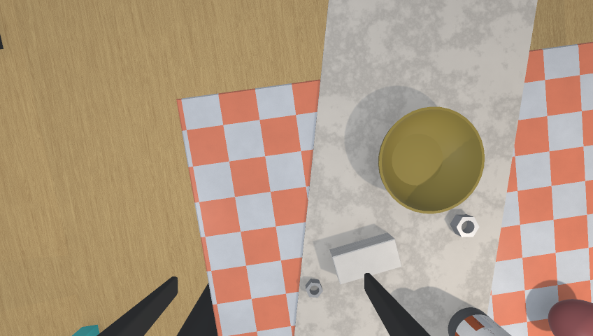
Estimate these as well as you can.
Seen from the camera, the block at <366, 257> lies at a depth of 31.3 cm.
The estimated depth of the nut at <316, 292> from the camera is 33.4 cm.
The camera is separated from the ball at <571, 318> by 31.3 cm.
Seen from the camera, the bowl at <431, 159> lies at a depth of 32.7 cm.
In this photo, of pixel <305, 190> and pixel <37, 204>, the one closer to the camera is pixel <305, 190>.
The image puts pixel <561, 113> at a depth of 33.4 cm.
